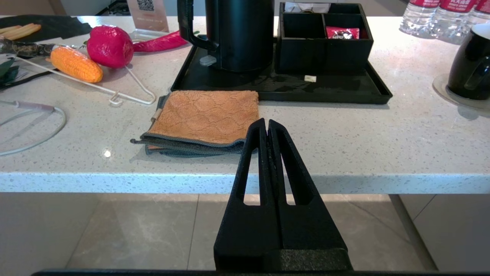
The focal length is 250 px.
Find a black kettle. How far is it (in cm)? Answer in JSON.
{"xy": [237, 44], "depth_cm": 44.1}
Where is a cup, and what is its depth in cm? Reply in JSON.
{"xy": [468, 83], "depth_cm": 40.0}
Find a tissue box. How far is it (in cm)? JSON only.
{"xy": [310, 55], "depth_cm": 46.7}
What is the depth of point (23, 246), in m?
0.88
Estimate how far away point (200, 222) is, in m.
1.20
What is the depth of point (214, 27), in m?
0.43
